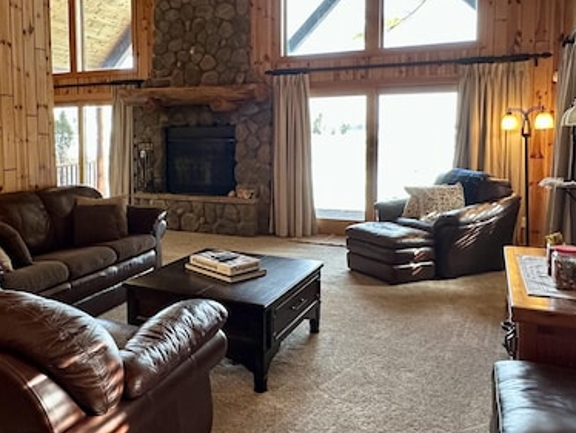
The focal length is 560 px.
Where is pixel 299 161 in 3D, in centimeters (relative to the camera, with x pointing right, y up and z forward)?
(12, 68, 675)

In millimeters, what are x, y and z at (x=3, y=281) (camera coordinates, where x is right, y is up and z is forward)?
(-1687, -387, 3169)

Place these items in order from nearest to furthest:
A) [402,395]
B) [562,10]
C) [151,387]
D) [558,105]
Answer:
1. [151,387]
2. [402,395]
3. [558,105]
4. [562,10]

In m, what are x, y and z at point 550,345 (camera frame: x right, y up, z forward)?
(1.05, -0.51, 2.48)

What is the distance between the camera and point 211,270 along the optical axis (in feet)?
11.2

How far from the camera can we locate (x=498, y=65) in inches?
235

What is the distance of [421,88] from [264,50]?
1.93 metres

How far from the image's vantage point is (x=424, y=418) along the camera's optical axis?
279 cm

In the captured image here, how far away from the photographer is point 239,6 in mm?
6754

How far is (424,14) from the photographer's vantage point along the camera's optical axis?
629 centimetres

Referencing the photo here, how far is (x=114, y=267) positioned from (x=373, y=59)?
3915 mm

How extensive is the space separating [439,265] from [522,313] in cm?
267

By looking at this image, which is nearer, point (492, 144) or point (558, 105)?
point (558, 105)

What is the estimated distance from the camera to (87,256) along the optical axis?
388 centimetres

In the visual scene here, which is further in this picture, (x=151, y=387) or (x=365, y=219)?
(x=365, y=219)

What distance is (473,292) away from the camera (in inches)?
189

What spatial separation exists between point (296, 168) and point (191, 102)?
1.59 meters

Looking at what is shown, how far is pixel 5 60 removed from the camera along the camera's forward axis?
428 centimetres

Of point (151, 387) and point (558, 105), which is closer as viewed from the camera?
point (151, 387)

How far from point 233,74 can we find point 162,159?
59.2 inches

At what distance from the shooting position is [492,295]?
15.5 feet

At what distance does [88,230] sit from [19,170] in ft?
2.80

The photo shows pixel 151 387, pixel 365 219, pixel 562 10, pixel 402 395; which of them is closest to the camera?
pixel 151 387
